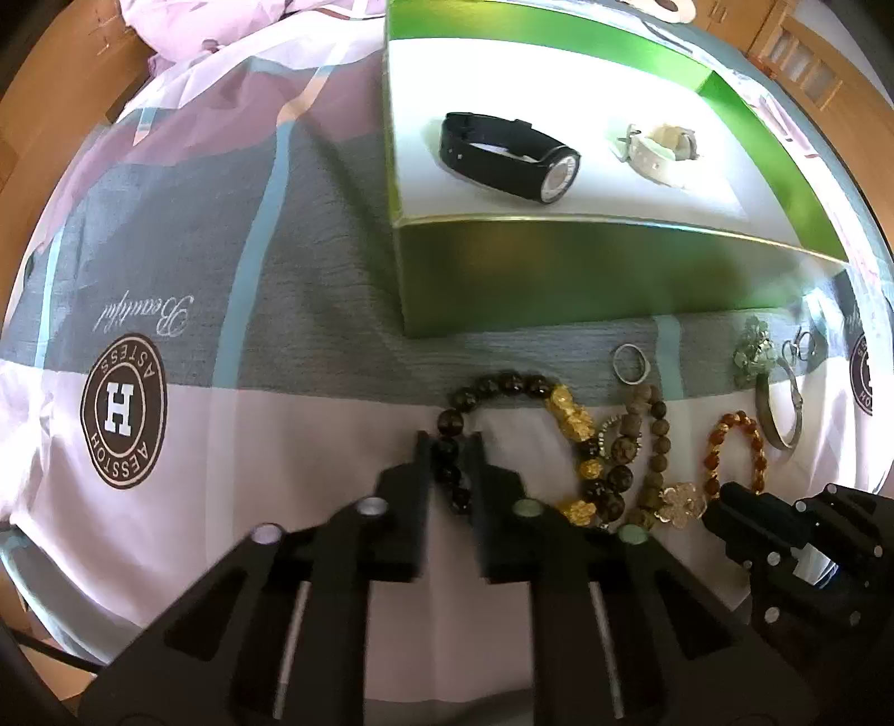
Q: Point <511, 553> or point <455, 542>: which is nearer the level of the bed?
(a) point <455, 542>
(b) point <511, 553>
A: a
